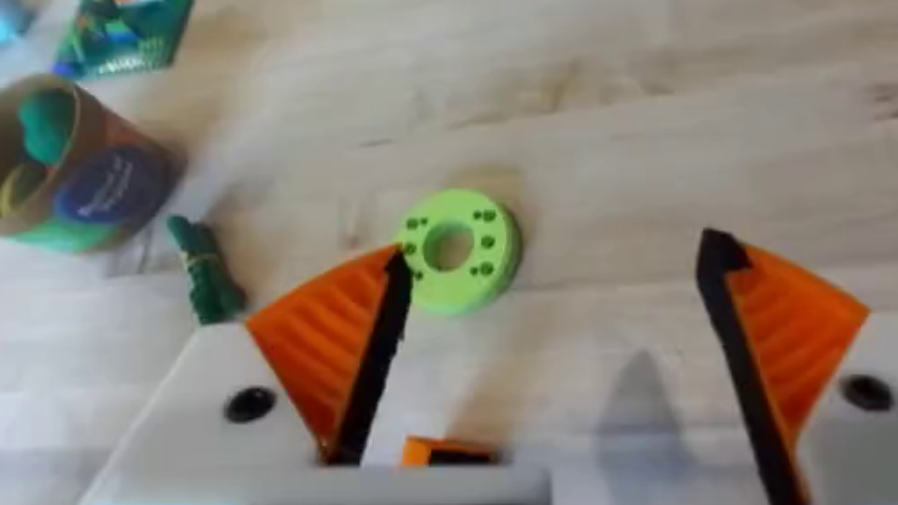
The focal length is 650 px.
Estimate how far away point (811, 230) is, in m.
0.40
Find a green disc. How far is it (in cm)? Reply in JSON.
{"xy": [457, 213], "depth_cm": 46.0}
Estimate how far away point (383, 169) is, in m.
0.52
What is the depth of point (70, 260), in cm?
58.5
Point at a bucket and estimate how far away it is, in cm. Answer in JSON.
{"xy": [92, 196], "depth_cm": 51.2}
